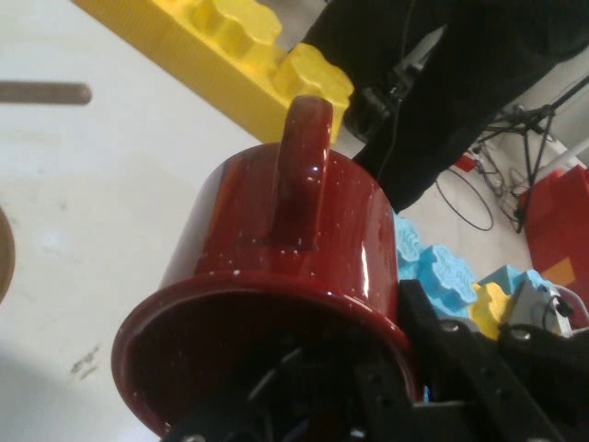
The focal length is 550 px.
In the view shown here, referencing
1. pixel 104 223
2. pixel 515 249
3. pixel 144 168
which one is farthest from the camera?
pixel 515 249

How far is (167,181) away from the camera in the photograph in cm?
46.6

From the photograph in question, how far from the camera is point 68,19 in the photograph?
1.670 feet

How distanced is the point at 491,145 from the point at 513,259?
844mm

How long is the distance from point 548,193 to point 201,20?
2.068m

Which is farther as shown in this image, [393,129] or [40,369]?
[393,129]

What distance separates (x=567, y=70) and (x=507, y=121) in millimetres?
423

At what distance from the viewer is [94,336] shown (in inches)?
13.86

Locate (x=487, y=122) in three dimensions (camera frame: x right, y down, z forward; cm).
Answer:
(32.0, -16.5, 93.7)

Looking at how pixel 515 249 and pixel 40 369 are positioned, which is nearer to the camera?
pixel 40 369

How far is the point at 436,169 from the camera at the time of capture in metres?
1.020

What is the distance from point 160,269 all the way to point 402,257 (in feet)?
2.203

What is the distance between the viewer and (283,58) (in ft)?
3.051

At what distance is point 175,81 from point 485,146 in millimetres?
2514

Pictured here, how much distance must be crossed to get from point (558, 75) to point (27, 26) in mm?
2713

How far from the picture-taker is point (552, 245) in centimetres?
227.8

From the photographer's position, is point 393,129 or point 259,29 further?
point 393,129

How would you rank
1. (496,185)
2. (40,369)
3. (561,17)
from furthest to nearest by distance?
(496,185), (561,17), (40,369)

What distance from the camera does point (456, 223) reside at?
2.120 meters

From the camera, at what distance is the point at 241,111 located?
87.5cm

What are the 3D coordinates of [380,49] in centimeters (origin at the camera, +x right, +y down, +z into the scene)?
(13.9, -28.1, 91.6)

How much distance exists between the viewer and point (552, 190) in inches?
96.69

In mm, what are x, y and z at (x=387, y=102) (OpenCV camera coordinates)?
(329, -420, 1987)
